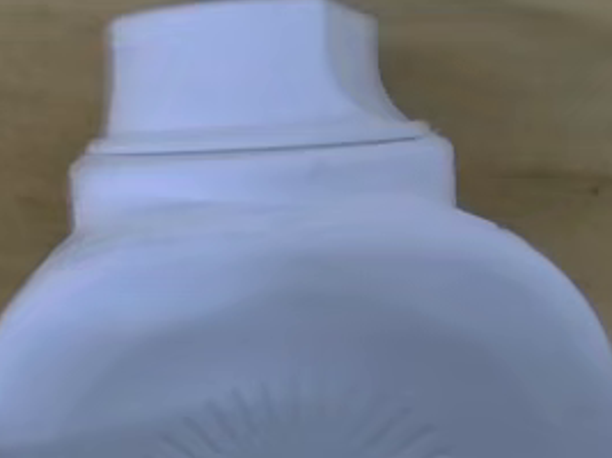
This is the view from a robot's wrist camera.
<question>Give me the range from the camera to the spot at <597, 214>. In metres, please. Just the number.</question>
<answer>0.127</answer>
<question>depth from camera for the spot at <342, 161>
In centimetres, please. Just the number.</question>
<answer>7.7</answer>
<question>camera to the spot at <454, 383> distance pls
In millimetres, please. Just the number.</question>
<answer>74</answer>
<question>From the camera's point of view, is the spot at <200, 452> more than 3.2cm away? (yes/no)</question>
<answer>yes</answer>
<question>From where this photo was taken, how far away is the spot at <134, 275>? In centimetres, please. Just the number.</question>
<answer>7.1</answer>
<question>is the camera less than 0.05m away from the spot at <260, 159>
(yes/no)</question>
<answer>no</answer>
